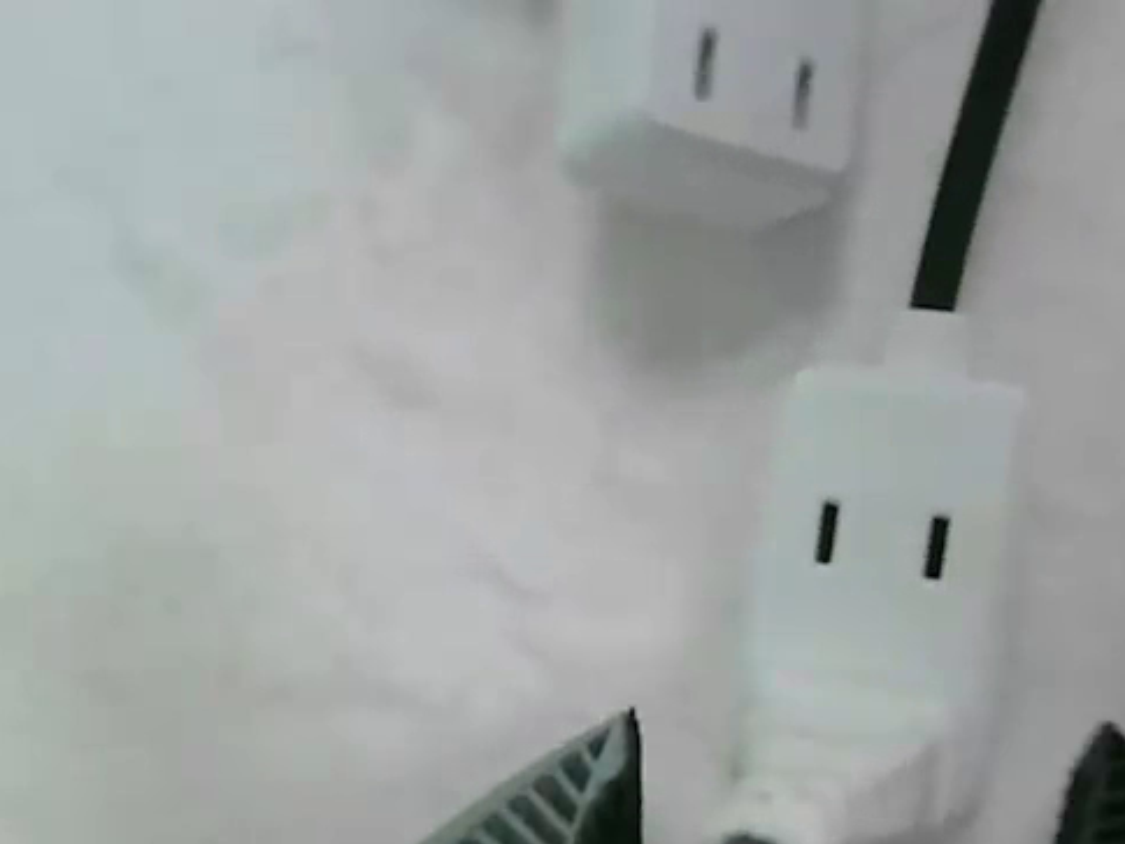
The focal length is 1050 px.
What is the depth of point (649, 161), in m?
0.109
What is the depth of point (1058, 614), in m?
0.132
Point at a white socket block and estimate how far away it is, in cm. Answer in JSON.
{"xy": [710, 110], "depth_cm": 10.7}
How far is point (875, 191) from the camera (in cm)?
13.2
